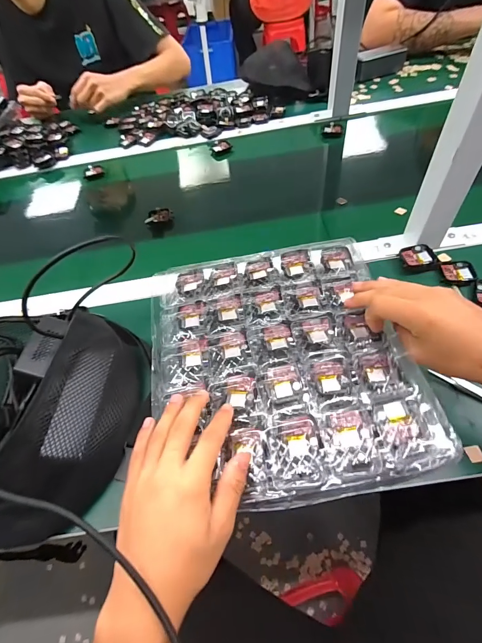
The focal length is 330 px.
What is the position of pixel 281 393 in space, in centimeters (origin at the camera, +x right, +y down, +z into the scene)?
(4.3, 7.5, 34.0)

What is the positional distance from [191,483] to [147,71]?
1.064m

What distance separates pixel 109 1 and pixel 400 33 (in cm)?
78.0

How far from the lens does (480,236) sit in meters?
0.495

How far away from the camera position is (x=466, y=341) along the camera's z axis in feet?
0.901

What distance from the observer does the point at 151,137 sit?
77.9 cm

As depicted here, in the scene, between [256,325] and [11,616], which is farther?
[11,616]

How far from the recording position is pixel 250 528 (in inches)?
36.46

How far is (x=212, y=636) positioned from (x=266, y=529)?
1.699ft

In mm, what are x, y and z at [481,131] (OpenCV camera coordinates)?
(253, -199, 341)

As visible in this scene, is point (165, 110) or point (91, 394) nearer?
point (91, 394)

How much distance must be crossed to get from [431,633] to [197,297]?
49.8 cm

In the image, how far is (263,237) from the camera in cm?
71.8

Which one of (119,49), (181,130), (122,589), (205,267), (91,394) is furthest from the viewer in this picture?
(119,49)

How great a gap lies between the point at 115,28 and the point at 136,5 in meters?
0.089

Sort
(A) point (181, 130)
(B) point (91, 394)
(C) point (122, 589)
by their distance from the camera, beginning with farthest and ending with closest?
(A) point (181, 130) > (B) point (91, 394) > (C) point (122, 589)

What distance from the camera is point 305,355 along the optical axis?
1.147 ft

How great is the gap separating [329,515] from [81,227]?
1377 mm

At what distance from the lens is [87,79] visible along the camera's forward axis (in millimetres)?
804

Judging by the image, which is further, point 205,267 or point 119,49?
point 119,49

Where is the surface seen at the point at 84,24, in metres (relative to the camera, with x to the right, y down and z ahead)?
(-0.455, -0.864, 0.948)

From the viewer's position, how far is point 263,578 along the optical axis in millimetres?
862

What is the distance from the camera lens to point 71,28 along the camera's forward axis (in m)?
0.962
